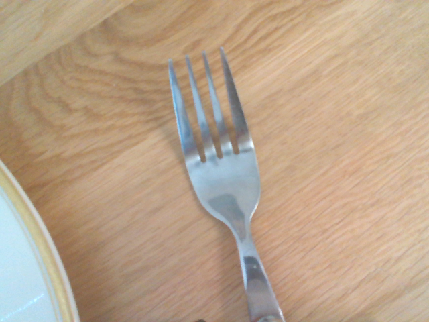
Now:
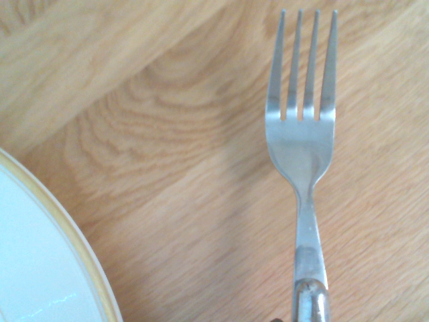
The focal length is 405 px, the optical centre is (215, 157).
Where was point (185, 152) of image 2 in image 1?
[147, 113]
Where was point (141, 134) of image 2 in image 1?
[98, 92]
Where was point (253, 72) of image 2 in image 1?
[220, 32]
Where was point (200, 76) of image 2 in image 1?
[164, 32]
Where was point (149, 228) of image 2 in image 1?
[105, 193]
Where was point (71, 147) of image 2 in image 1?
[18, 104]
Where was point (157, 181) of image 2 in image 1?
[116, 143]
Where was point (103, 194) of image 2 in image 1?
[54, 156]
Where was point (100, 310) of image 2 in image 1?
[49, 277]
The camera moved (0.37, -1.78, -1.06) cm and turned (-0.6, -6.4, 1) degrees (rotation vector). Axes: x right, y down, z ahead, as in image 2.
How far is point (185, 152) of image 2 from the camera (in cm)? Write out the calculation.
Same point in image 1: (147, 113)
Lens distortion: small
With the camera's turn undone = (147, 113) rotated by (0.6, 6.4, -1) degrees = (192, 110)
Parallax in y = 110 − 152 = -42 px
Pixels from centre = 110 − 157 = -47 px
Depth = (focal length × move down − pixels from centre × move ahead) / parallax = (405 × (-1.78) − (-47) × (-1.06)) / (-42) = (-720.9 − 49.82) / (-42) = -770.72 / (-42) = 18.4 cm
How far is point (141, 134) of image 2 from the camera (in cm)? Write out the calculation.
Same point in image 1: (98, 92)
Lens distortion: small
With the camera's turn undone = (98, 92) rotated by (0.6, 6.4, -1) degrees = (144, 91)
Parallax in y = 91 − 134 = -43 px
Pixels from centre = 91 − 157 = -66 px
Depth = (focal length × move down − pixels from centre × move ahead) / parallax = (405 × (-1.78) − (-66) × (-1.06)) / (-43) = (-720.9 − 69.96) / (-43) = -790.86 / (-43) = 18.4 cm
